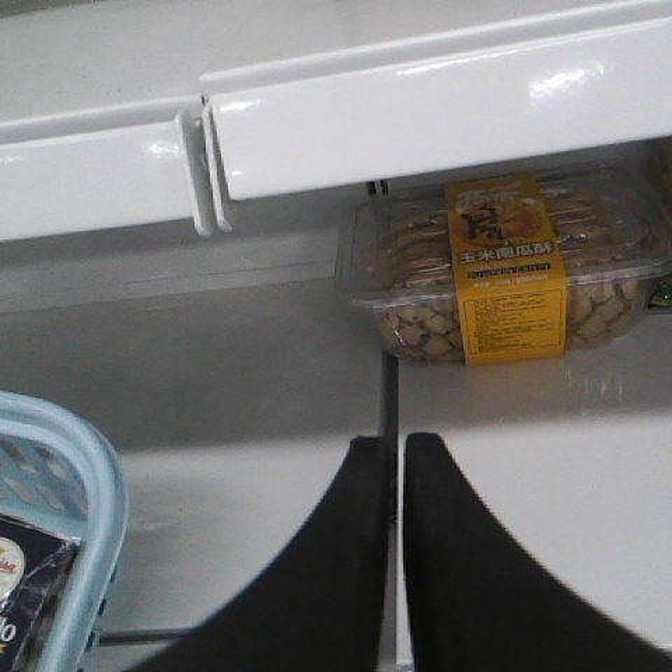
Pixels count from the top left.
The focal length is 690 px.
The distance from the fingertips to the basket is 29 centimetres.
